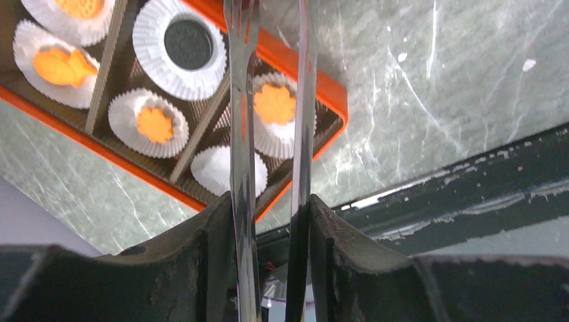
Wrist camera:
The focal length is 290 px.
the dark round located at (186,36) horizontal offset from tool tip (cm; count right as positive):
-9
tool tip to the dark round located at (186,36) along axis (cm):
18
